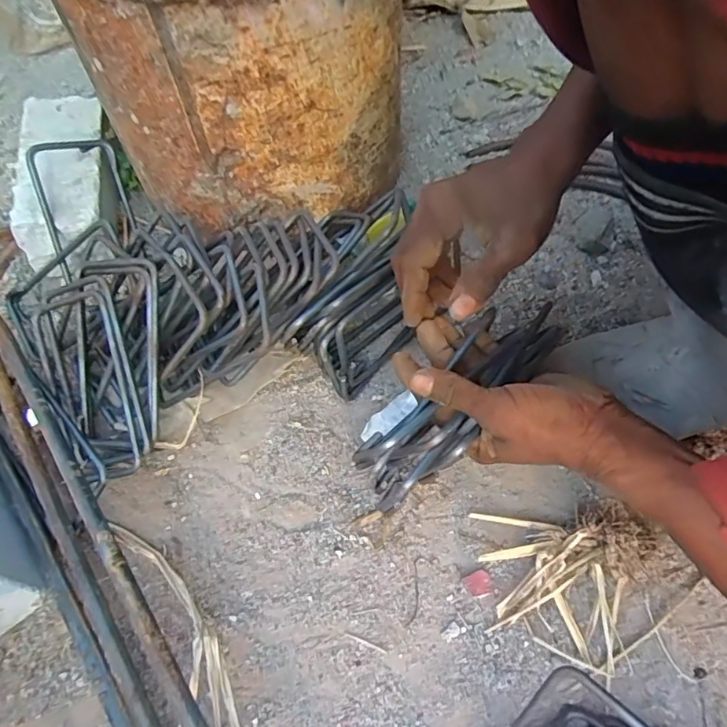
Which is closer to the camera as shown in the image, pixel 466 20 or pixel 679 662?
pixel 679 662

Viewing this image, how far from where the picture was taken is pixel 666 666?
0.326 m

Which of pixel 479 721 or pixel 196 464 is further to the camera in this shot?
pixel 196 464

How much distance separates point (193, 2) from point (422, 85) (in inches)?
17.67

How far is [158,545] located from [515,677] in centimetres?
25.9

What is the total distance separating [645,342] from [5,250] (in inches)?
23.30

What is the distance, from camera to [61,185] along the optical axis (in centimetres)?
47.1

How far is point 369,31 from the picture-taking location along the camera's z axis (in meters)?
0.399

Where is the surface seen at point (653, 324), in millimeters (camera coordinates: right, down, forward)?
(206, -28, 372)

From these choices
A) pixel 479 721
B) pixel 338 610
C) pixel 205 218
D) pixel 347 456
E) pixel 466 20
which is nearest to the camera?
pixel 479 721

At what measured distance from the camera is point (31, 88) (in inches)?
26.26

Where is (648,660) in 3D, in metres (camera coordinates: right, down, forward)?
(0.181, 0.189, 0.328)

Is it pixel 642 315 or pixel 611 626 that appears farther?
pixel 642 315

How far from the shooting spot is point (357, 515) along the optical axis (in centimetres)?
38.7

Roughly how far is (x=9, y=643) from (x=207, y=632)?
14.8cm

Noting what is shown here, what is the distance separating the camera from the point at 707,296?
30.7 cm

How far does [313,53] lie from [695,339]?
0.336m

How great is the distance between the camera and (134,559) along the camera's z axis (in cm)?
37.2

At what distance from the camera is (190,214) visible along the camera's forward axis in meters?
0.480

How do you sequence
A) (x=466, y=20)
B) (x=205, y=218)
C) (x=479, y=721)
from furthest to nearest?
1. (x=466, y=20)
2. (x=205, y=218)
3. (x=479, y=721)

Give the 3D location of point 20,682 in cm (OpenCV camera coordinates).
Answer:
(-22.2, 20.7, 33.4)

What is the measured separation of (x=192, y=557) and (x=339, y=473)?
0.398ft

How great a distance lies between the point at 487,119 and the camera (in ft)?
2.166
